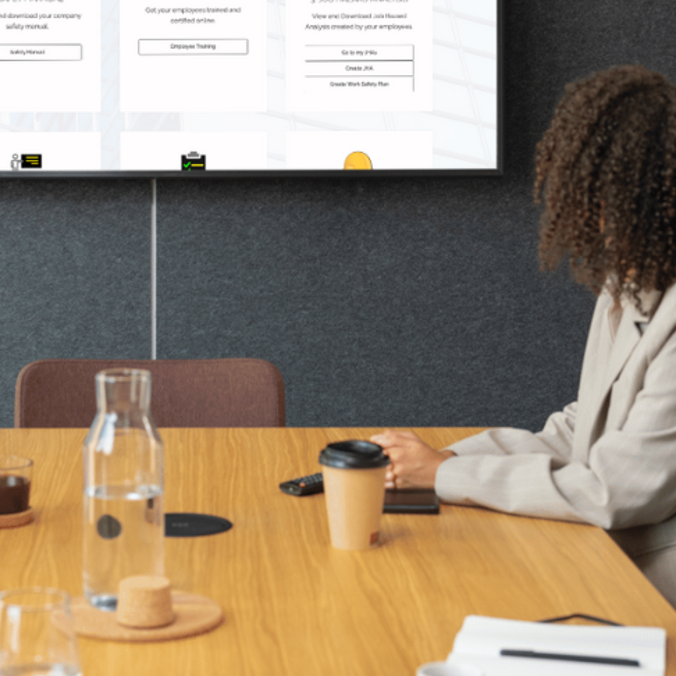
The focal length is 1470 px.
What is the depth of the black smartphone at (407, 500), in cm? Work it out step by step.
Opposite edges: (383, 501), (438, 501)
True span parallel to the image plane ≈ 7.3 cm
Span in the image = 438 - 383 = 55 px
Depth = focal length × true span / span in the image = 1470 × 7.3 / 55 = 195.1 cm
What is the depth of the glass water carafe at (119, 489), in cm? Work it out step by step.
Opposite edges: (116, 369), (116, 610)
True span parallel to the image plane ≈ 24.8 cm
Span in the image = 610 - 369 = 241 px
Depth = focal length × true span / span in the image = 1470 × 24.8 / 241 = 151.3 cm
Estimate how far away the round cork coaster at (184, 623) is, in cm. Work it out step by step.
Opposite edges: (73, 623), (223, 613)
True span parallel to the image plane ≈ 15.1 cm
Span in the image = √((223 - 73)² + (623 - 613)²) = 150 px
Depth = focal length × true span / span in the image = 1470 × 15.1 / 150 = 148.0 cm
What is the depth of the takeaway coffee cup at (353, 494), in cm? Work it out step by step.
Opposite edges: (346, 440), (363, 549)
True span parallel to the image plane ≈ 13.1 cm
Span in the image = √((363 - 346)² + (549 - 440)²) = 110 px
Depth = focal length × true span / span in the image = 1470 × 13.1 / 110 = 175.1 cm
